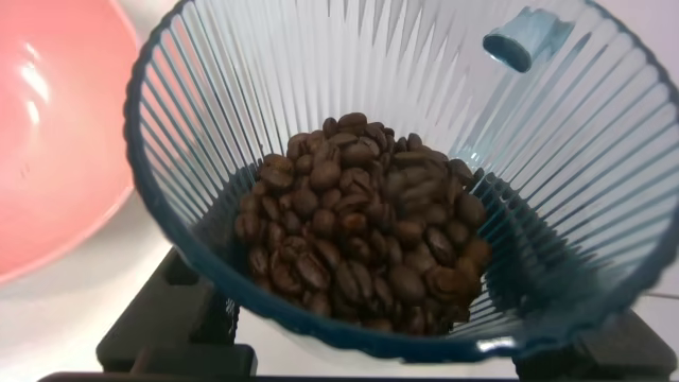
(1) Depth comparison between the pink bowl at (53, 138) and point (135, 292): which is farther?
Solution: point (135, 292)
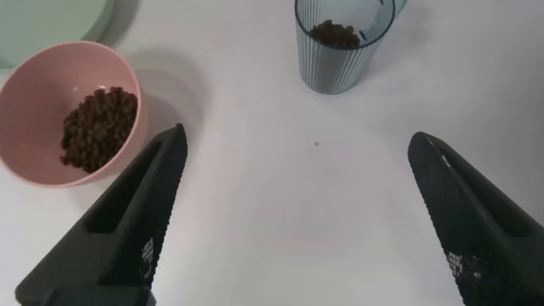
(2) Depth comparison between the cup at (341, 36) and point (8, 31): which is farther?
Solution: point (8, 31)
